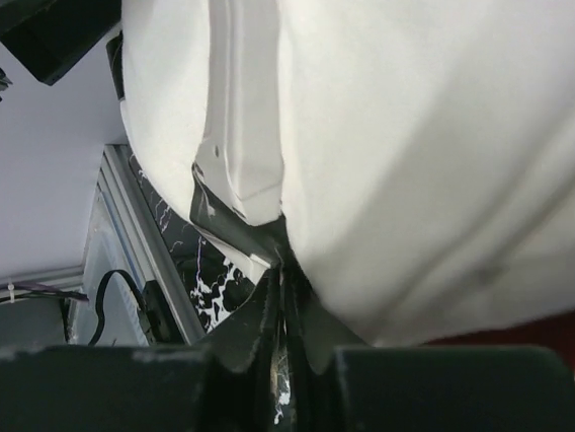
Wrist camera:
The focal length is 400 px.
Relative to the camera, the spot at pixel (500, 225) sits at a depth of 4.1 inches.
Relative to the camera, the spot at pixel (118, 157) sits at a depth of 21.0 inches.
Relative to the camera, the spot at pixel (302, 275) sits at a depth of 5.1 inches.
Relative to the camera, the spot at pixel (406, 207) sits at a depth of 4.3 inches.
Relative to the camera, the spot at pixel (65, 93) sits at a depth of 17.5 inches.
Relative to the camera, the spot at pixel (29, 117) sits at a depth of 17.7 inches.
